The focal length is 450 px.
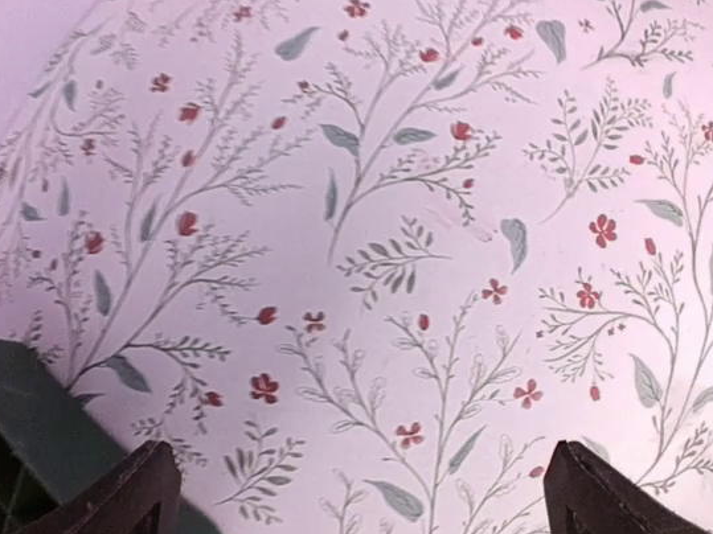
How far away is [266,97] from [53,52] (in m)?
0.232

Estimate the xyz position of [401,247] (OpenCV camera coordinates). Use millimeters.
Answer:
(23, -10, 230)

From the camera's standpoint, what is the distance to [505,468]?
8.05 inches

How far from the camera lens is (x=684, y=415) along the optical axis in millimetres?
190

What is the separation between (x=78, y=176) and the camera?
0.275 metres

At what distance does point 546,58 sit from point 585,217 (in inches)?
3.87

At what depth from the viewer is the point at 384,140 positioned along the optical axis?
0.785 ft

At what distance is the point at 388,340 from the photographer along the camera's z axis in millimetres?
224

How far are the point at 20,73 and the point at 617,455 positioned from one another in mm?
506

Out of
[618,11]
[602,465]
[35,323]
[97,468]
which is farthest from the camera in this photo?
[35,323]

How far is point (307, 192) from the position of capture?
0.243m

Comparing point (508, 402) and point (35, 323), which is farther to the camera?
point (35, 323)

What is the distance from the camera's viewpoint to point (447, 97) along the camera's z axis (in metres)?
0.237

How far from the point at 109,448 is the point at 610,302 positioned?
294 mm

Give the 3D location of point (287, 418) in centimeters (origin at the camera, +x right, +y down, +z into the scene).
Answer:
(-3.6, 8.0, 22.7)

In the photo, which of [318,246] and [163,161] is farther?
[163,161]

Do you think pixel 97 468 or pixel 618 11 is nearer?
pixel 97 468

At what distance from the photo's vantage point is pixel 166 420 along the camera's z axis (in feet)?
0.783

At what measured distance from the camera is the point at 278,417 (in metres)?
0.228

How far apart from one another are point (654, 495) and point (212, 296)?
0.270 metres

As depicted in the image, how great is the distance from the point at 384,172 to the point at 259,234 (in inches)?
2.98

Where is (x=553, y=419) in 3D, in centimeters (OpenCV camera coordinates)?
(9.9, 7.8, 20.4)

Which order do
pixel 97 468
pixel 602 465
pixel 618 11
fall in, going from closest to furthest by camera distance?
pixel 602 465 → pixel 97 468 → pixel 618 11
